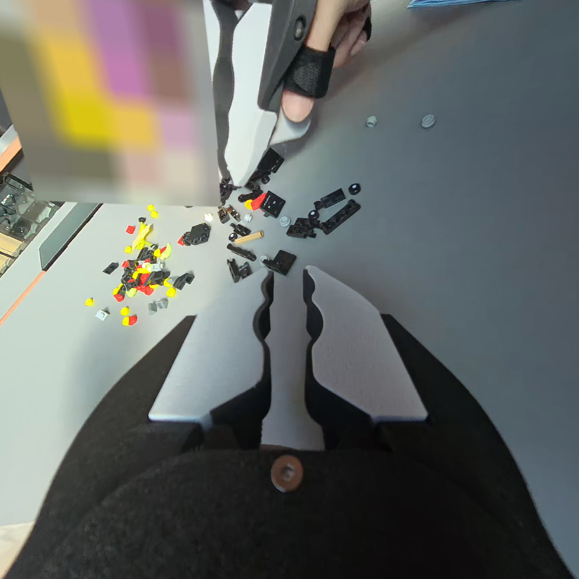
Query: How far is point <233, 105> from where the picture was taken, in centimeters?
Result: 15.8 centimeters
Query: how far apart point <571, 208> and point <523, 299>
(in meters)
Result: 0.050 meters
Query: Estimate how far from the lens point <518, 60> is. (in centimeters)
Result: 16.7 centimeters
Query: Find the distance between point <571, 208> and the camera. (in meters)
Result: 0.121 meters
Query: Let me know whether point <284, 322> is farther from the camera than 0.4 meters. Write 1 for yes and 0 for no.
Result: 0
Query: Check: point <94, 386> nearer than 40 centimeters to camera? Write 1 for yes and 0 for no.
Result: 1
